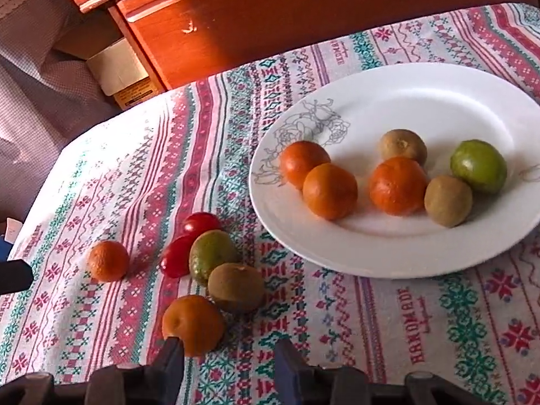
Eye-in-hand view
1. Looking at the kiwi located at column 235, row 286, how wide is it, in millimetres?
Around 30mm across.
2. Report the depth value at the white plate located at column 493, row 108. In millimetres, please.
About 226mm from the camera.
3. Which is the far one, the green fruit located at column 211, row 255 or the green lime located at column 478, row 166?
The green fruit is the more distant one.
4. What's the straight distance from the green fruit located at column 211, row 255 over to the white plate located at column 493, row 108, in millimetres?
Around 212mm.
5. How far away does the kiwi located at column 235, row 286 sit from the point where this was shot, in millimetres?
Somewhere near 212mm.
